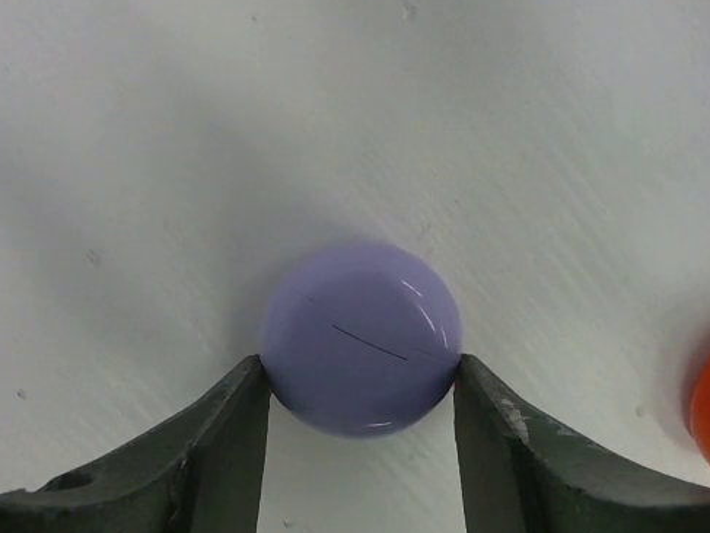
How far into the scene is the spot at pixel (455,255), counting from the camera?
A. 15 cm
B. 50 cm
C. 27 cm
A
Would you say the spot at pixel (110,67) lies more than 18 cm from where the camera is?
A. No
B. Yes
A
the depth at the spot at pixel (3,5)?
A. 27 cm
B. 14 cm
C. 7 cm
B
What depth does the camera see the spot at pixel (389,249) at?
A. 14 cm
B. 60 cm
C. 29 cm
A
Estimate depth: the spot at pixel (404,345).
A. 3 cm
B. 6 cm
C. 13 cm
C
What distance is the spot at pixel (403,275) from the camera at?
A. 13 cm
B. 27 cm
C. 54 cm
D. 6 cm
A
